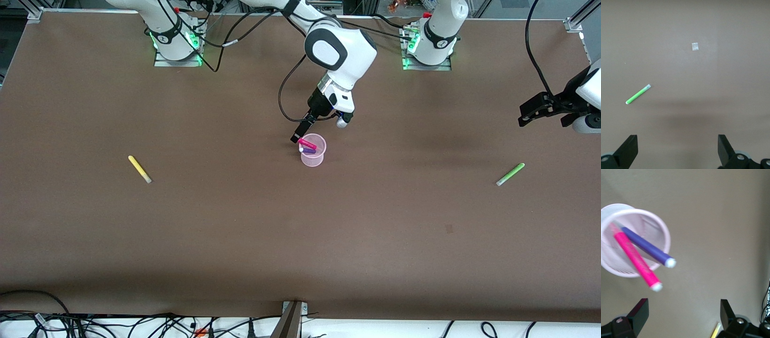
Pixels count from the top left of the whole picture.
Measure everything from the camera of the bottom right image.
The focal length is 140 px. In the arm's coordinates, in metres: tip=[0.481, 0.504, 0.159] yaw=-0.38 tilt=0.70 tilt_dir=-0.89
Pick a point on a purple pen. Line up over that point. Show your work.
Purple pen: pixel (646, 247)
Going straight down, the gripper lands at: (641, 255)
Gap right in the picture ≈ -0.018 m (measured parallel to the ground, though from here the point appears right of the landing spot)
Gap up in the picture ≈ 0.058 m
Picture right, in the arm's axes = (cos(yaw), sin(yaw)) = (cos(-0.38), sin(-0.38)) = (0.929, -0.371)
Picture up, in the arm's axes = (-sin(yaw), cos(yaw)) = (0.371, 0.929)
Move = gap right × picture right + gap up × picture up = -0.018 × (0.929, -0.371) + 0.058 × (0.371, 0.929) = (0.005, 0.061) m
New position = tip + move = (0.481, 0.504) + (0.005, 0.061) = (0.486, 0.565) m
Length of the move = √(0.005² + 0.061²) = 0.061 m
Already lined up (within 0.02 m)? 0.061 ≥ 0.02, so no
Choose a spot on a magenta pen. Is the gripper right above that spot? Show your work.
Magenta pen: pixel (634, 258)
Going straight down, the gripper lands at: (641, 255)
Gap right in the picture ≈ -0.037 m
Gap up in the picture ≈ 0.053 m (measured parallel to the ground, though from here the point appears below the landing spot)
Picture right, in the arm's axes = (cos(yaw), sin(yaw)) = (cos(-0.38), sin(-0.38)) = (0.929, -0.371)
Picture up, in the arm's axes = (-sin(yaw), cos(yaw)) = (0.371, 0.929)
Move = gap right × picture right + gap up × picture up = -0.037 × (0.929, -0.371) + 0.053 × (0.371, 0.929) = (-0.015, 0.063) m
New position = tip + move = (0.481, 0.504) + (-0.015, 0.063) = (0.466, 0.567) m
Length of the move = √((-0.015)² + 0.063²) = 0.065 m
Lined up (within 0.02 m)? 0.065 ≥ 0.02, so no
